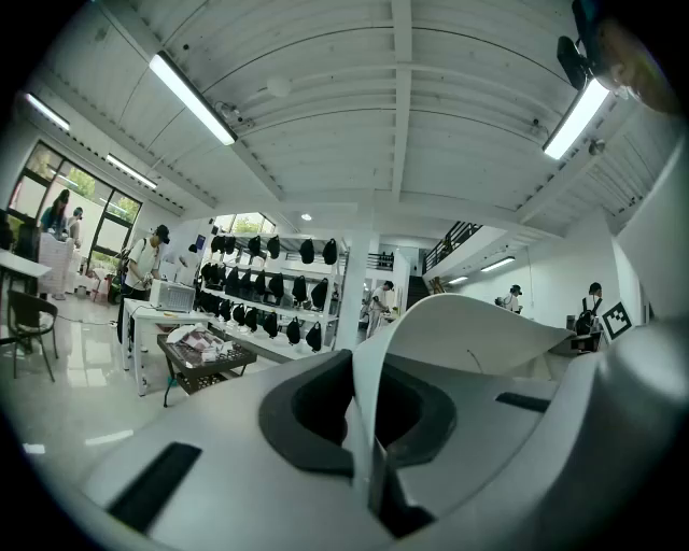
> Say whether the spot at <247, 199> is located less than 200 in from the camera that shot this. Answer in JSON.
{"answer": true}
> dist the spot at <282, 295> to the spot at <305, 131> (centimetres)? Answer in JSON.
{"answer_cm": 181.9}
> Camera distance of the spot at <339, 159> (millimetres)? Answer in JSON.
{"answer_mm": 1791}
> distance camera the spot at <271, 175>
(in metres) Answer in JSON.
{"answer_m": 2.177}
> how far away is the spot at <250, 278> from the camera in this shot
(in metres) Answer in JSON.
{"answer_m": 1.769}
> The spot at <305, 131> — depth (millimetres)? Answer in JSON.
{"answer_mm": 1419}
